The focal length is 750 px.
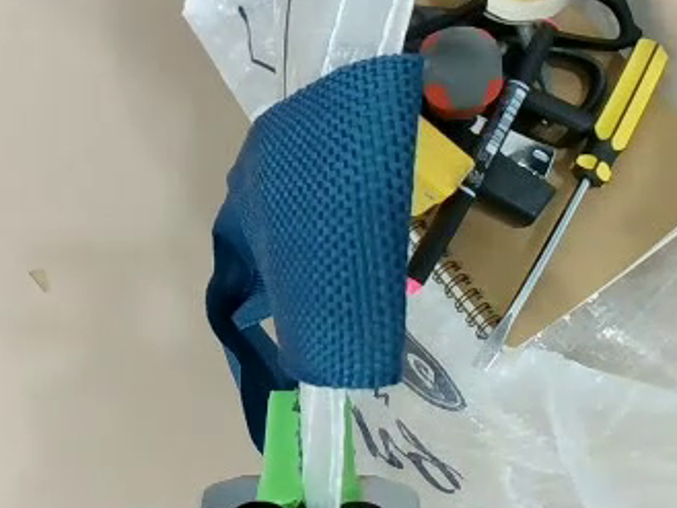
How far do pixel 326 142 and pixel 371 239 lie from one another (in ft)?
0.045

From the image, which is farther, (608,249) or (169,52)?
(169,52)

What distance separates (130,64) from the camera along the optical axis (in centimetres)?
34.2

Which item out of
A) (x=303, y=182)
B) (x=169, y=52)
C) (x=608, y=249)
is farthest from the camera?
(x=169, y=52)

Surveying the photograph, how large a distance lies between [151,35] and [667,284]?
0.274 meters

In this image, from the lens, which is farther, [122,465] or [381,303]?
[122,465]

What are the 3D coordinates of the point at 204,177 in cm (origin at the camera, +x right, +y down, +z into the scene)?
(-6.3, -3.6, 34.9)

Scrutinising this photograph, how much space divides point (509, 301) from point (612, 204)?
0.192ft

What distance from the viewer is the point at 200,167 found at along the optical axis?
0.348m

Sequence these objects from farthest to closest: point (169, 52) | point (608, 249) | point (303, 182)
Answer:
point (169, 52), point (608, 249), point (303, 182)

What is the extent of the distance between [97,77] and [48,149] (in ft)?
0.140

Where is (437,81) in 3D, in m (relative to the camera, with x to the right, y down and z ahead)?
(0.036, -0.063, 0.267)

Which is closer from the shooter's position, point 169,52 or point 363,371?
point 363,371

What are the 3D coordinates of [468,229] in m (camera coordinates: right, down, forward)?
(0.053, -0.010, 0.303)

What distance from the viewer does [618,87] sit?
0.275 metres

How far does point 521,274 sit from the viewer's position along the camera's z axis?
0.983 feet

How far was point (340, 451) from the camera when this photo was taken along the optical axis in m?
0.108

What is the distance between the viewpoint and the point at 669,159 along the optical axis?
0.292m

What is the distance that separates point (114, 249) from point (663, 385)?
0.270 m

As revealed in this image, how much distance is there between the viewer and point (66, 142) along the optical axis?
1.123 ft

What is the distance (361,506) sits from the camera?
0.108m

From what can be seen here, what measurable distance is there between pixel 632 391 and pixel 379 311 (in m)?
0.270

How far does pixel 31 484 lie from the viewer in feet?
1.147
